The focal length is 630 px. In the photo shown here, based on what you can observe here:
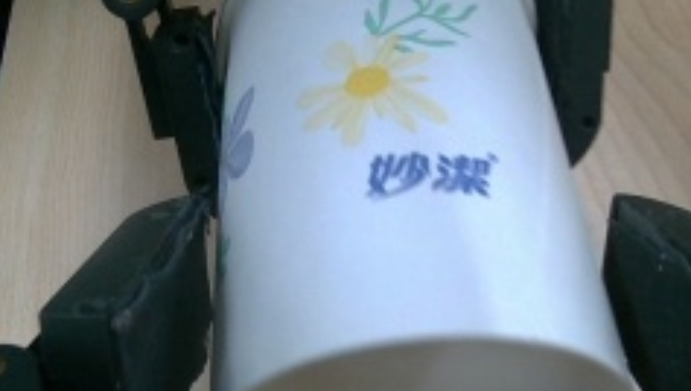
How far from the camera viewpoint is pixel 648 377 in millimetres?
80

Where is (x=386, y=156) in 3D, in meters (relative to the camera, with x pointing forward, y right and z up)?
(0.073, 0.005, 0.005)

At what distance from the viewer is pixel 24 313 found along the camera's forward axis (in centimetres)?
20.3

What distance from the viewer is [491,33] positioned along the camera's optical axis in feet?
0.290

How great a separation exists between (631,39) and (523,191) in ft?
0.617

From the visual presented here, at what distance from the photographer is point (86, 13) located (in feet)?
0.899

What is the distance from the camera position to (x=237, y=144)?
0.090 metres

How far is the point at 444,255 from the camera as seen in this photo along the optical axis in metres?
0.067

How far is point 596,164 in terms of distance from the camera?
8.15 inches

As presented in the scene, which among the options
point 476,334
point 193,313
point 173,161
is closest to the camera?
point 476,334

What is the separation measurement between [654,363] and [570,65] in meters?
0.062

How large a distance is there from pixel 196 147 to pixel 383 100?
0.057 meters

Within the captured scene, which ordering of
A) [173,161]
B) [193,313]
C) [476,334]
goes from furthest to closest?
[173,161]
[193,313]
[476,334]

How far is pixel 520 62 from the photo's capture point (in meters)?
0.090

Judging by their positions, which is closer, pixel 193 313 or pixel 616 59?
pixel 193 313

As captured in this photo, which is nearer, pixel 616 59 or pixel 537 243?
pixel 537 243

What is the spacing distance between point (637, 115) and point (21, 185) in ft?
0.718

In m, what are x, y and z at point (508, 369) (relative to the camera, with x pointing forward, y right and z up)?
(0.068, 0.018, -0.019)

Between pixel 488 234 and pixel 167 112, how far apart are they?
2.99 inches

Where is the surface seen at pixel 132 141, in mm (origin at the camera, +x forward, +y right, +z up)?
(234, -78, 20)

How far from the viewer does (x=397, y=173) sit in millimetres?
72

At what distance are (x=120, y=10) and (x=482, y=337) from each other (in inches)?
3.31

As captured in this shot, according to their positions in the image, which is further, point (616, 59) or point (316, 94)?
point (616, 59)
